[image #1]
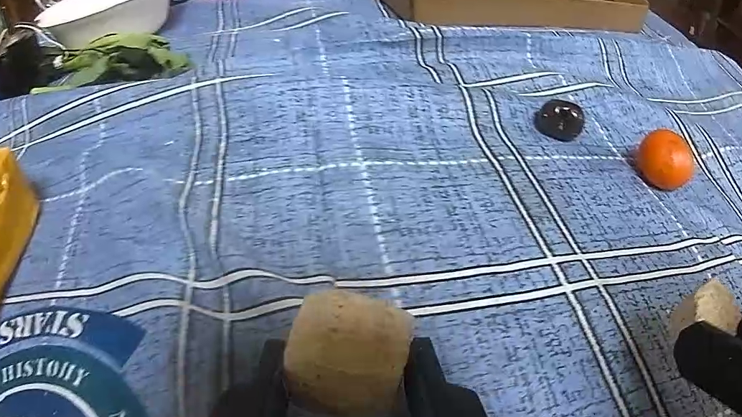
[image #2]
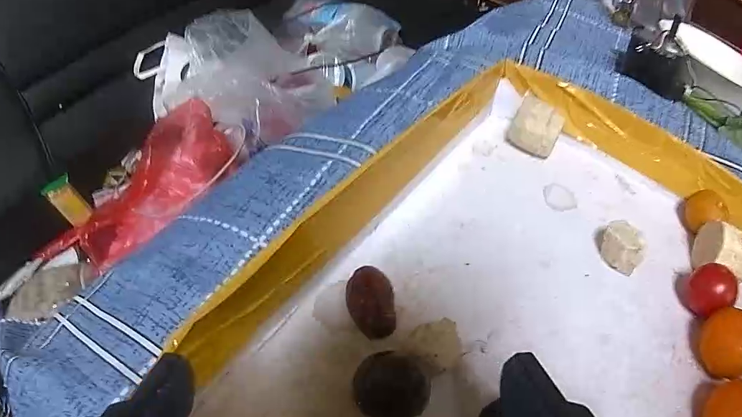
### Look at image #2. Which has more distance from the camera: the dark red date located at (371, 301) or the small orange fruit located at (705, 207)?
The small orange fruit.

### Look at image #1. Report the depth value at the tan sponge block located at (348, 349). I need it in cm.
Around 10.2 cm.

